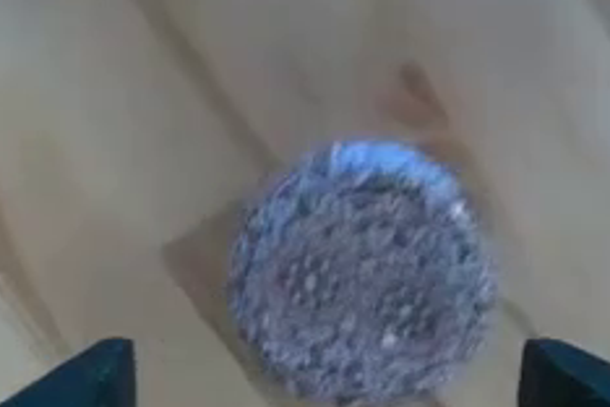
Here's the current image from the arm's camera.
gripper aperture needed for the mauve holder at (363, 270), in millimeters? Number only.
60
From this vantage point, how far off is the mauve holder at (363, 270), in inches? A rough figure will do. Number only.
8
